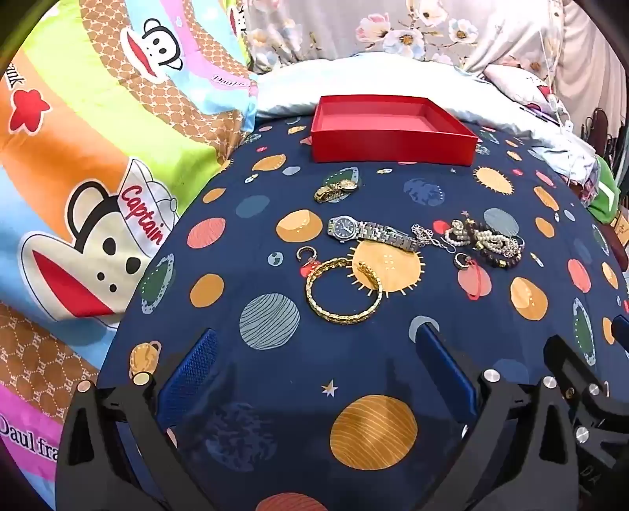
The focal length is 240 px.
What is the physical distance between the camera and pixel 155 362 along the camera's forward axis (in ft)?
0.509

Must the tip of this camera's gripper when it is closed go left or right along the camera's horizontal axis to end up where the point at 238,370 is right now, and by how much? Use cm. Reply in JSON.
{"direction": "left", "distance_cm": 5.3}

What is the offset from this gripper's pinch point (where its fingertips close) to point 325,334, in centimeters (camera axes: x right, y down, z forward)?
(0.8, 2.1, 3.5)

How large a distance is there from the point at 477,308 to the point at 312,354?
5.33 inches

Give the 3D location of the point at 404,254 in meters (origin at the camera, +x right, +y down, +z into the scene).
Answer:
(0.079, 0.000, 0.204)

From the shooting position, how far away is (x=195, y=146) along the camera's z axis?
32.3 cm

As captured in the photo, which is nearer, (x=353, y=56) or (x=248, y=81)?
(x=248, y=81)

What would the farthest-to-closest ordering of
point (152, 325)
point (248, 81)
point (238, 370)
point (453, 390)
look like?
point (248, 81), point (152, 325), point (238, 370), point (453, 390)

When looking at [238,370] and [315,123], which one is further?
[315,123]

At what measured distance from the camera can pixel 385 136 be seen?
279mm

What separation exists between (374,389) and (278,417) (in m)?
0.064

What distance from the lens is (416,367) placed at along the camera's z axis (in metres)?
0.140

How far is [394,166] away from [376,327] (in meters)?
0.228

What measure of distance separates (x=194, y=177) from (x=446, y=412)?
0.398 m

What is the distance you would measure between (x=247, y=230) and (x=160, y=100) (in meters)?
0.342

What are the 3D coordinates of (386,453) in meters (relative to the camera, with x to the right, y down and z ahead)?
(0.044, 0.120, 0.106)

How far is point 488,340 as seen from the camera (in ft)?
0.462

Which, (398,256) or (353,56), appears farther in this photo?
(353,56)

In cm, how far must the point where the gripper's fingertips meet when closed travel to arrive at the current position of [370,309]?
5.7

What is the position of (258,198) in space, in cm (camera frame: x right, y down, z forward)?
(-6.8, -6.9, 28.2)

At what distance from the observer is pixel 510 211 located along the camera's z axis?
22.5cm

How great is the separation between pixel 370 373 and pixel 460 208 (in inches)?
8.18

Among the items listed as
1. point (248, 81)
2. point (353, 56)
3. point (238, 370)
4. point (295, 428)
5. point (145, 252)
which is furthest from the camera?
point (353, 56)

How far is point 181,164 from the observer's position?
28.5 cm

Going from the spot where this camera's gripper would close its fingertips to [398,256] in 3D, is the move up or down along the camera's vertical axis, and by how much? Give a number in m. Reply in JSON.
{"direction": "up", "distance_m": 0.034}

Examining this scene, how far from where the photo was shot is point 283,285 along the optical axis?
0.196m

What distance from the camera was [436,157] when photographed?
291 mm
